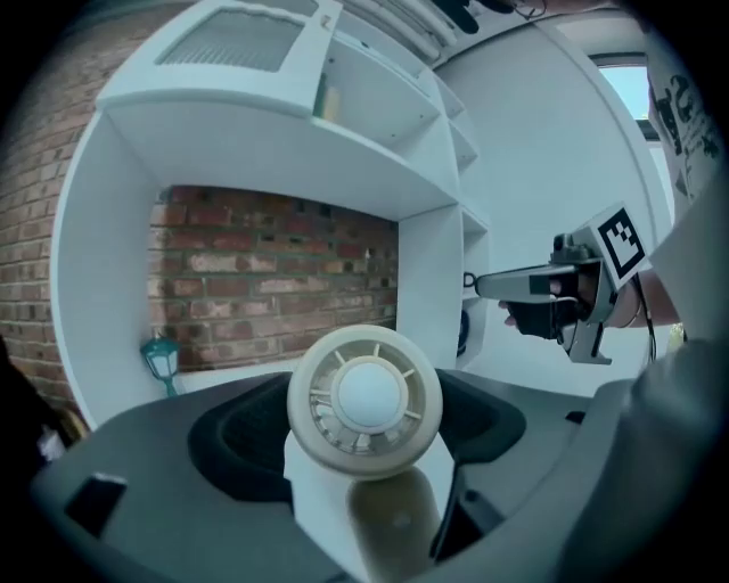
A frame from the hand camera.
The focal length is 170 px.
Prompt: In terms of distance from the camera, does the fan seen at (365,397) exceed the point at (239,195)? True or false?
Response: False

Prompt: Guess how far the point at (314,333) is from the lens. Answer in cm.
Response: The camera is 55.1 cm from the point at (314,333).

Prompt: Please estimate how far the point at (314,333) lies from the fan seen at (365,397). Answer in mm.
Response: Roughly 516 mm.

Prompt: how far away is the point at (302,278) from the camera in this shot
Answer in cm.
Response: That's 51.8 cm.

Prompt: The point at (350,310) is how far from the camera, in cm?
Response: 63.0 cm, roughly.

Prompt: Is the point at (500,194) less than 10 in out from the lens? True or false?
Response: False

